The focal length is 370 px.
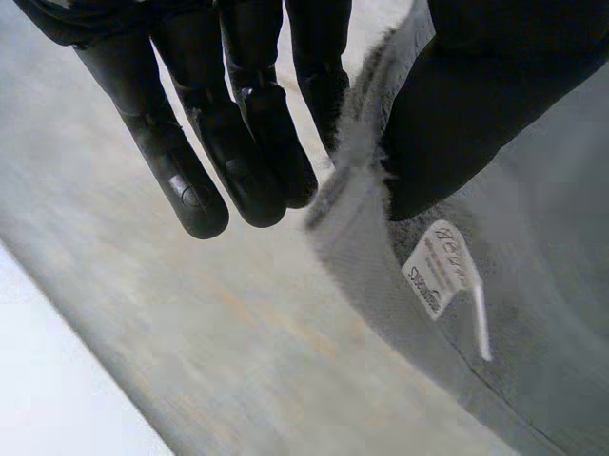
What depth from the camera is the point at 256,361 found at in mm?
555

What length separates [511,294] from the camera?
0.48 m

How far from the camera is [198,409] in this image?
1.864ft

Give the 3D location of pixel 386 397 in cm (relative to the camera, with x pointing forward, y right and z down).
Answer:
(49.7, 10.9, 22.3)

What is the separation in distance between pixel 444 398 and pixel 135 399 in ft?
1.56

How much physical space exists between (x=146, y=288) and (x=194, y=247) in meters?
0.11

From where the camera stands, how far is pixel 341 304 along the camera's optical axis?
0.54m

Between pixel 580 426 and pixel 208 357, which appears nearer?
pixel 580 426

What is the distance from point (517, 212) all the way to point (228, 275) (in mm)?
431

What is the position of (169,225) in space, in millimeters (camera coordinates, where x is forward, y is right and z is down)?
(653, -237, -10)

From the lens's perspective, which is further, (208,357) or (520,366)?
(208,357)

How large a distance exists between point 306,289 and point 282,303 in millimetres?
44

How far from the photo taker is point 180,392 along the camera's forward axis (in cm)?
58.2

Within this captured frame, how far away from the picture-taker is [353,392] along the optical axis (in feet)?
1.67

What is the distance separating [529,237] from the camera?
1.596ft

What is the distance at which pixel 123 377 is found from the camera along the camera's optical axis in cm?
61.6

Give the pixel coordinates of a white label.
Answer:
[438,271]

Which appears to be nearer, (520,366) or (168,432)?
(520,366)
